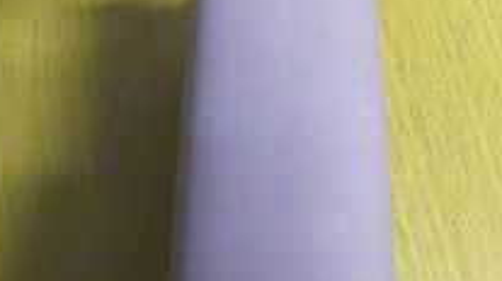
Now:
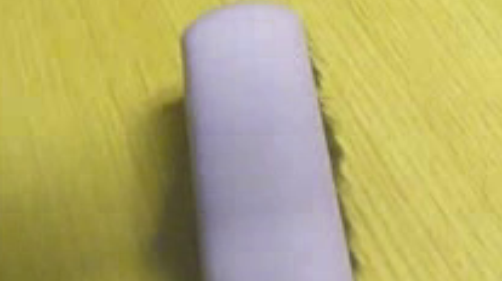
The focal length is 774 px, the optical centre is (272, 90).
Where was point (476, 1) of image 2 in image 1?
out of view
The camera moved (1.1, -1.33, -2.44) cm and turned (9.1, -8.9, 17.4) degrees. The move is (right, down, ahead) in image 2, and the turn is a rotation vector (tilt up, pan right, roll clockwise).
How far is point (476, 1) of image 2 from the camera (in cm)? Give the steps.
Match in image 1: out of view, so can't triangulate
Estimated depth ≈ 24.6 cm
